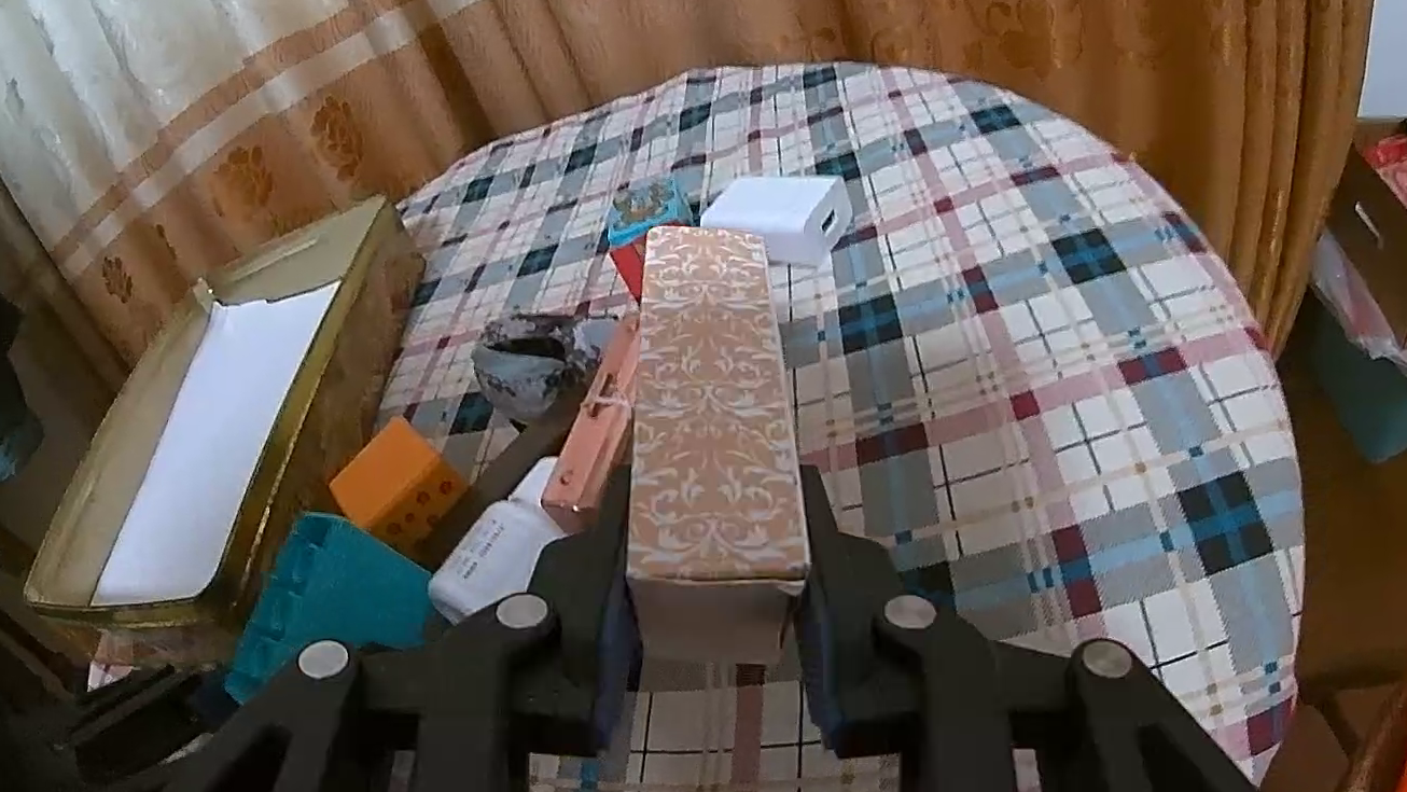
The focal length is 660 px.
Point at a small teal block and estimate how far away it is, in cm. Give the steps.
Position in the image: (643, 206)
Opposite edges: (607, 221), (685, 196)
Size in pixels = √((685 − 607)² + (221 − 196)²) = 82 px
Physical size ≈ 3.6 cm
Depth = focal length × physical size ÷ size in pixels = 660 × 3.6 ÷ 82 = 29.0 cm
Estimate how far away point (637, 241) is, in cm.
26.5
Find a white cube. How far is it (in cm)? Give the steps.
Position in the image: (798, 220)
Opposite edges: (700, 219), (849, 221)
Size in pixels = √((849 − 700)² + (221 − 219)²) = 149 px
Physical size ≈ 6.2 cm
Depth = focal length × physical size ÷ size in pixels = 660 × 6.2 ÷ 149 = 27.5 cm
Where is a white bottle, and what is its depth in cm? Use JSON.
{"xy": [493, 560], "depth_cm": 16.0}
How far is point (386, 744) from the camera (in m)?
0.061
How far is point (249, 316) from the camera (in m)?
0.397
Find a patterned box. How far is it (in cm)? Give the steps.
Position in the image: (714, 497)
Opposite edges: (633, 441), (795, 448)
Size in pixels = √((795 − 633)² + (448 − 441)²) = 162 px
Physical size ≈ 2.5 cm
Depth = focal length × physical size ÷ size in pixels = 660 × 2.5 ÷ 162 = 10.2 cm
